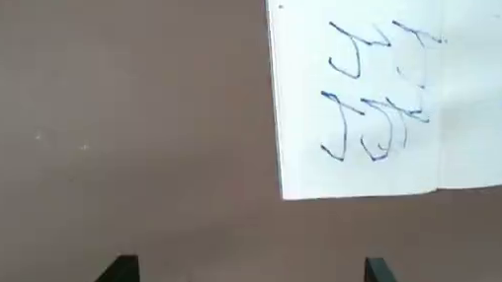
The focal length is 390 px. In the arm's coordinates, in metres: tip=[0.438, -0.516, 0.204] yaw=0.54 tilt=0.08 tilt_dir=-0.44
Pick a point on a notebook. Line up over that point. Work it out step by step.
Notebook: pixel (429, 71)
Going straight down, the gripper lands at: (259, 150)
Offset right in the image ≈ 0.150 m
Offset up in the image ≈ 0.072 m
Image right, in the arm's axes = (cos(yaw), sin(yaw)) = (cos(0.54), sin(0.54)) = (0.858, 0.514)
Image up, in the arm's axes = (-sin(yaw), cos(yaw)) = (-0.514, 0.858)
Move = offset right * image right + offset up * image up = 0.150 * (0.858, 0.514) + 0.072 * (-0.514, 0.858) = (0.092, 0.139) m
Goal = tip + move = (0.438, -0.516) + (0.092, 0.139) = (0.530, -0.377) m
Distance to move = sqrt(0.092^2 + 0.139^2) = 0.167 m
Lined up before the move (within 0.02 m)? 0.167 >= 0.02, so no
